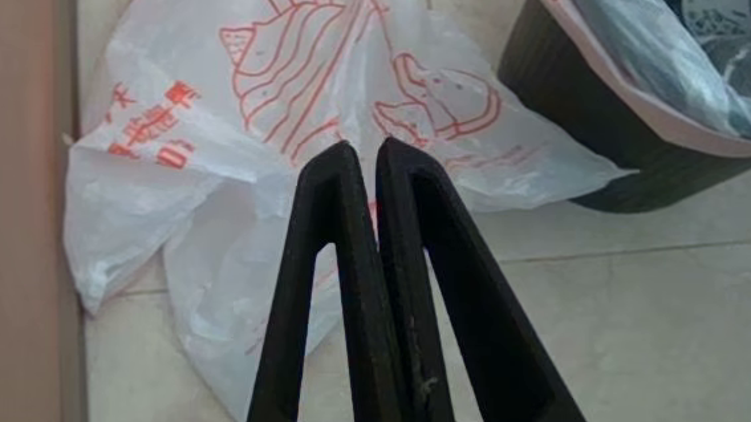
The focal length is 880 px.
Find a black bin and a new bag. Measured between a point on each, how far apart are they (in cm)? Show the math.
Black bin: pixel (576, 109), depth: about 56.5 cm
New bag: pixel (271, 77), depth: about 66.1 cm
Offset in the image plane: about 20.2 cm
Depth offset = 66.1 - 56.5 = 9.6 cm
Total distance = sqrt(offset in the image plane^2 + depth offset^2) = sqrt(20.2^2 + 9.6^2) = 22.4 cm
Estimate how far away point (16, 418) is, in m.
0.520
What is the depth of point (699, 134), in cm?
45.9
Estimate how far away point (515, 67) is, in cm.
63.7
